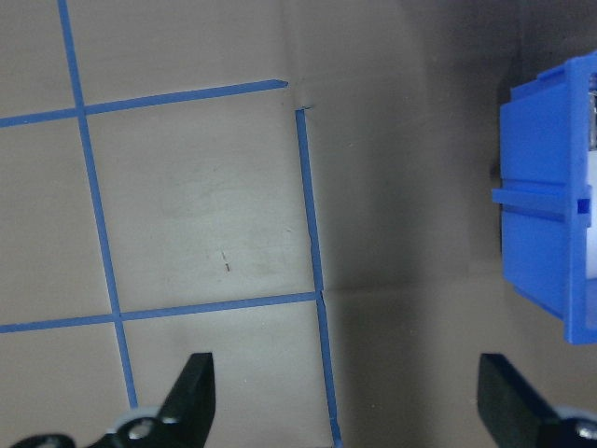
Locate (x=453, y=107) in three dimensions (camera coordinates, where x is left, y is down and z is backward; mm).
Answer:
(-160, -124, -458)

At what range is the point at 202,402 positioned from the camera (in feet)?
0.420

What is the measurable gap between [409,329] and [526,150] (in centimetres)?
22.7

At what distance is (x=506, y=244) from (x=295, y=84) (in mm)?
278

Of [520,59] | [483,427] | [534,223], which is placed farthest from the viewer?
[483,427]

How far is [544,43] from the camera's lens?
444mm

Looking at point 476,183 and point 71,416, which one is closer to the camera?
point 476,183

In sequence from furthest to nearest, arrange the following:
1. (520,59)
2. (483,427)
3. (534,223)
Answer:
(483,427) → (520,59) → (534,223)

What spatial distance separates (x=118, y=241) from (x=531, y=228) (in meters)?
0.432

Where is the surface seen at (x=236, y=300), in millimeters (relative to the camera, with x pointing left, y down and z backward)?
(76, 87, -498)

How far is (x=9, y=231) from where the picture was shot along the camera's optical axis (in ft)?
1.641

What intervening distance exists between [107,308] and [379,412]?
0.342 meters

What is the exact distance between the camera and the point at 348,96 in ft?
1.514

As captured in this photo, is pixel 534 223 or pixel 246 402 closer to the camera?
pixel 534 223

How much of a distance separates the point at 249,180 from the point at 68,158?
8.11 inches

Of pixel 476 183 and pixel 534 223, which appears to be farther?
pixel 476 183

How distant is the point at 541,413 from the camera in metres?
0.105

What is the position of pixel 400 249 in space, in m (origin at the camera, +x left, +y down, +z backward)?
(-0.109, 0.028, -0.481)

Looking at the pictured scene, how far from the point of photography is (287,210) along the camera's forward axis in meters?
0.481

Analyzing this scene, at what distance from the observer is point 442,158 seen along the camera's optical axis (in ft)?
1.526

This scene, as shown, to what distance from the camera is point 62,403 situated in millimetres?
527

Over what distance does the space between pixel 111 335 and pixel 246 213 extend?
220 millimetres

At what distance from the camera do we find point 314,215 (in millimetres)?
480
